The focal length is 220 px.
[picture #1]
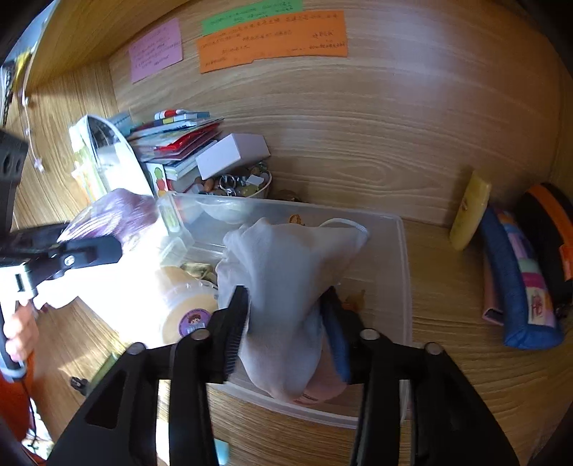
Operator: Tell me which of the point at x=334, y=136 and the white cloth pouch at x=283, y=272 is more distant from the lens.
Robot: the point at x=334, y=136
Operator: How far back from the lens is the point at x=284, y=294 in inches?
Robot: approx. 4.1 in
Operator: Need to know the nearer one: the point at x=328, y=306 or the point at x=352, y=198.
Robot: the point at x=328, y=306
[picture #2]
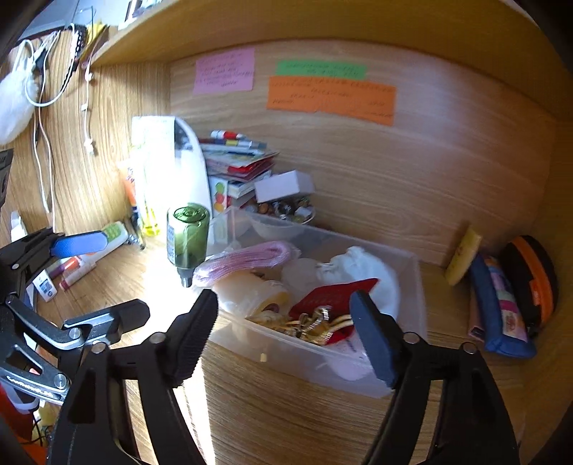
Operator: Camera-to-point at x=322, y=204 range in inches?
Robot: approx. 15.0 in
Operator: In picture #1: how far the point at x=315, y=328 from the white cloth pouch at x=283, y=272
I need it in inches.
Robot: approx. 1.3 in
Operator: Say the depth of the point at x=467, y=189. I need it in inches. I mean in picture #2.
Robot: approx. 9.9 in
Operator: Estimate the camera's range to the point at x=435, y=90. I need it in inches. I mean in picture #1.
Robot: approx. 6.3 in
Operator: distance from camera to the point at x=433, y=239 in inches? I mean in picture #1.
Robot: approx. 9.6 in
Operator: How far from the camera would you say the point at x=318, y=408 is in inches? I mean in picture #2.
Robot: approx. 6.1 in
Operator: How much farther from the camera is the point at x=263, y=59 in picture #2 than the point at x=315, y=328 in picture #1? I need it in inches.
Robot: 7.2 in
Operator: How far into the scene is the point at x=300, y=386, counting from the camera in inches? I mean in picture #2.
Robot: approx. 6.8 in
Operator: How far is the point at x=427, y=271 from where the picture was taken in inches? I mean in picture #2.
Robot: approx. 12.5 in
